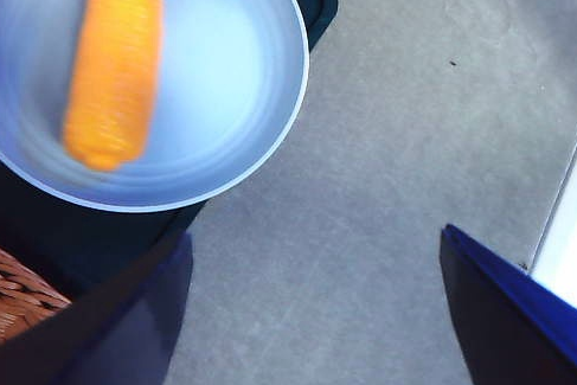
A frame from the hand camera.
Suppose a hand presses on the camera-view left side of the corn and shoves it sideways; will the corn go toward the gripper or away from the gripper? toward the gripper
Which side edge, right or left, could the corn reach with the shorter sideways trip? left
